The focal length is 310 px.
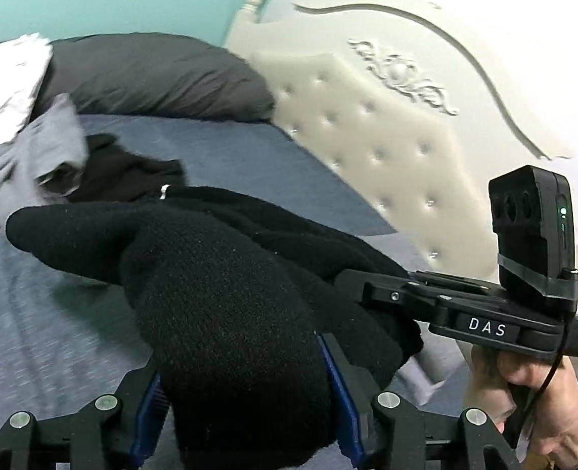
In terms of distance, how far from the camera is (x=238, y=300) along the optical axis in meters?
0.094

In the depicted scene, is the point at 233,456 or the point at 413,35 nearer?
the point at 233,456

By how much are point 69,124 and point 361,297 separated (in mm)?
635

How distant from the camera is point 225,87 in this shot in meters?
0.857

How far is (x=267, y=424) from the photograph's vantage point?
0.084 meters

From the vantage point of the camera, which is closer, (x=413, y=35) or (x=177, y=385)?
(x=177, y=385)

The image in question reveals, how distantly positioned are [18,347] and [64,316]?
7.7 centimetres

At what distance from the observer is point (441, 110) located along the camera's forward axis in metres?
0.707

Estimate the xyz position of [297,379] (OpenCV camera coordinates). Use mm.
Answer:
(3, 42, 85)

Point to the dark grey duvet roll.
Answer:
(152,74)

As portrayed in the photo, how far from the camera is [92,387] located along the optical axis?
26.7 cm

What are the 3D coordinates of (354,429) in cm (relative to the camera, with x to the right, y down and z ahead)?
(1.8, 4.8, 6.7)

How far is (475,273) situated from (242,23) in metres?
1.219

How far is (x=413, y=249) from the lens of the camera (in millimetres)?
662

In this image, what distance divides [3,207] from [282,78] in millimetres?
932

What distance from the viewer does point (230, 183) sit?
0.708m

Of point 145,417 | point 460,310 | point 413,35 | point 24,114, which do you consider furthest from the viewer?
point 413,35

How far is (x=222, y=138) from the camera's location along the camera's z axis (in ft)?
2.831
